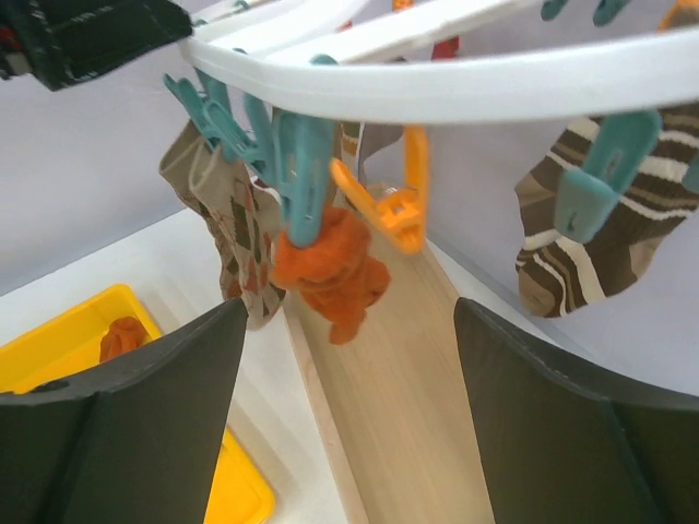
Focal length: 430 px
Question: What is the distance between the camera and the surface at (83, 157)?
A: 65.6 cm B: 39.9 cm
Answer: A

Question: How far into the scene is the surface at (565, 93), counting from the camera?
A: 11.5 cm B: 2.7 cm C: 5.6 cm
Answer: A

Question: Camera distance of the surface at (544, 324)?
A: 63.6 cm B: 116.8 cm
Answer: A

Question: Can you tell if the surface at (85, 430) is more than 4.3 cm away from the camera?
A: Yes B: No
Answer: A

